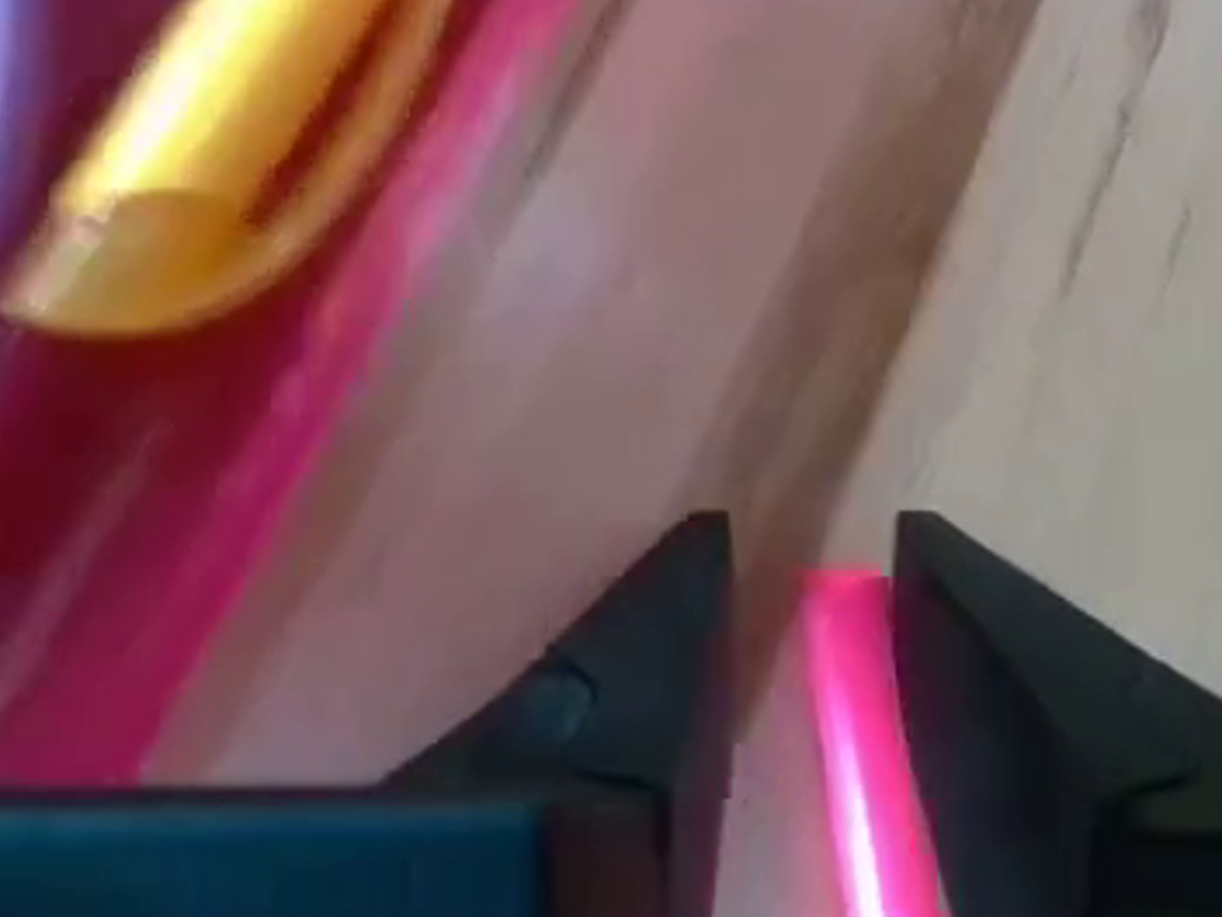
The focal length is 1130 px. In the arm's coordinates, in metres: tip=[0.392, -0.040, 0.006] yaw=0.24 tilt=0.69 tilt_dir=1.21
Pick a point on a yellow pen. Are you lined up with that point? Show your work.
Yellow pen: at (269, 39)
Spot straight below the gripper: (749, 579)
Offset right in the image ≈ -0.054 m
Offset up in the image ≈ 0.044 m
Image right, in the arm's axes = (cos(yaw), sin(yaw)) = (cos(0.24), sin(0.24)) = (0.971, 0.238)
Image up, in the arm's axes = (-sin(yaw), cos(yaw)) = (-0.238, 0.971)
Move = offset right × image right + offset up × image up = -0.054 × (0.971, 0.238) + 0.044 × (-0.238, 0.971) = (-0.063, 0.030) m
Target = tip + move = (0.392, -0.040) + (-0.063, 0.030) = (0.329, -0.010) m
Distance to move = √((-0.063)² + 0.030²) = 0.070 m
Lined up (within 0.02 m)? 0.070 ≥ 0.02, so no
